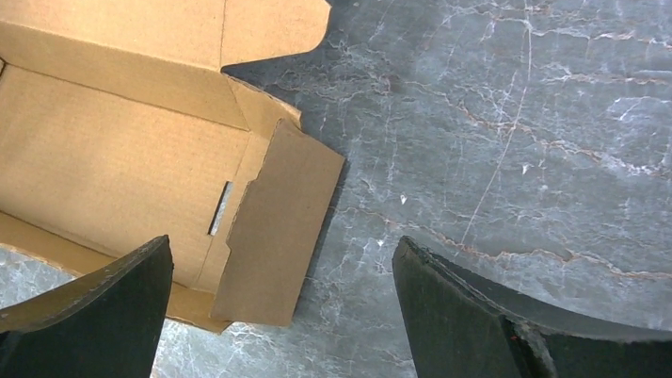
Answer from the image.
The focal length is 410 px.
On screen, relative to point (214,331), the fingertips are higher.
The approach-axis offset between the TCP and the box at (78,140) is 3.8 in.
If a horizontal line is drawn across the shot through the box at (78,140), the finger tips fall below it.
